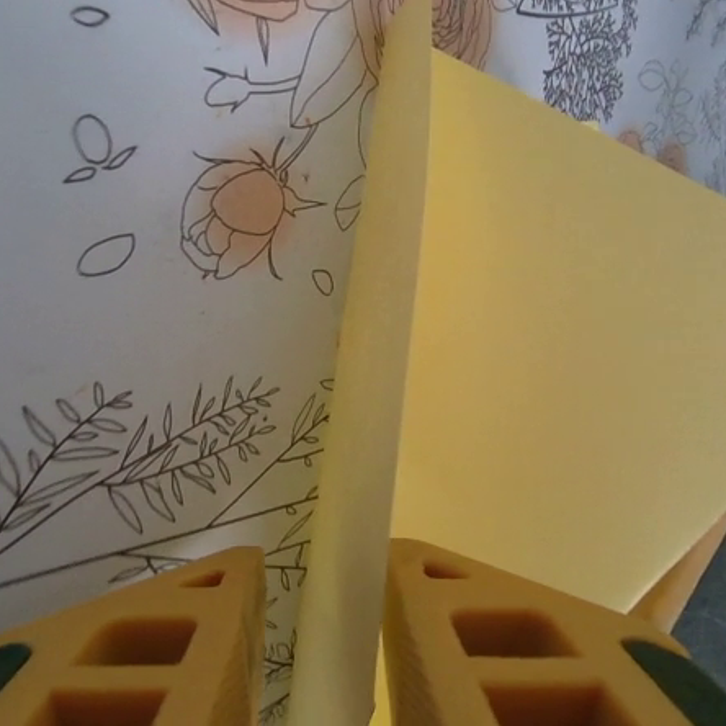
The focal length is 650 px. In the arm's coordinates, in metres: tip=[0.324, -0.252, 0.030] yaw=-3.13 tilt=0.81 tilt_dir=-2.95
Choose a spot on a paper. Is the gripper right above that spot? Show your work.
Paper: pixel (623, 337)
Where the gripper would land: (233, 517)
Offset right in the picture ≈ 0.069 m
Offset up in the picture ≈ 0.021 m
Picture right, in the arm's axes = (cos(yaw), sin(yaw)) = (cos(-3.13), sin(-3.13)) = (-1.000, -0.012)
Picture up, in the arm's axes = (-sin(yaw), cos(yaw)) = (0.012, -1.000)
Move = offset right · picture right + offset up · picture up = 0.069 · (-1.000, -0.012) + 0.021 · (0.012, -1.000) = (-0.069, -0.022) m
Goal = tip + move = (0.324, -0.252) + (-0.069, -0.022) = (0.255, -0.274) m
Length of the move = √((-0.069)² + (-0.022)²) = 0.072 m
Lined up (within 0.02 m)? 0.072 ≥ 0.02, so no
